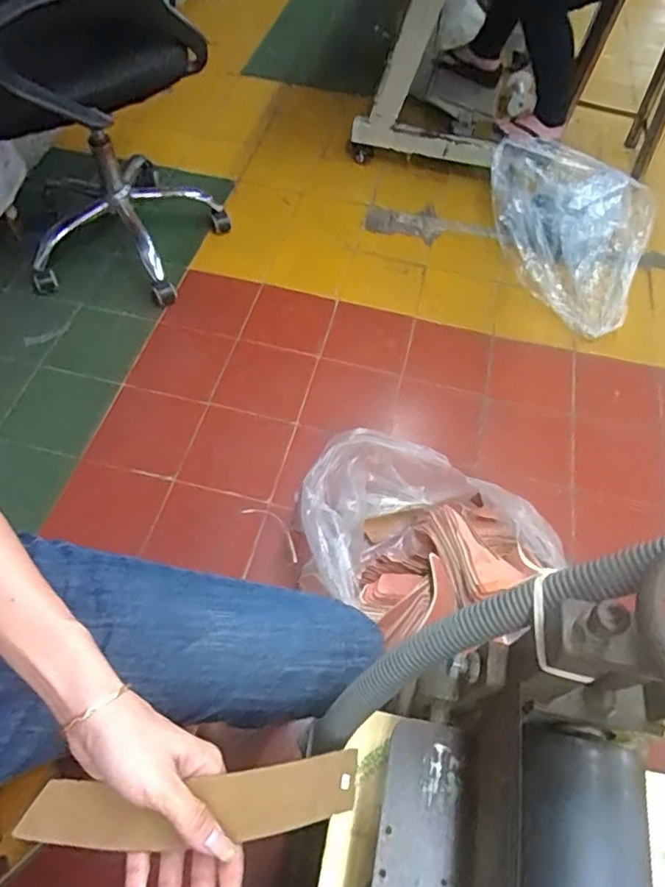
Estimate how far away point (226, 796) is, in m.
0.353
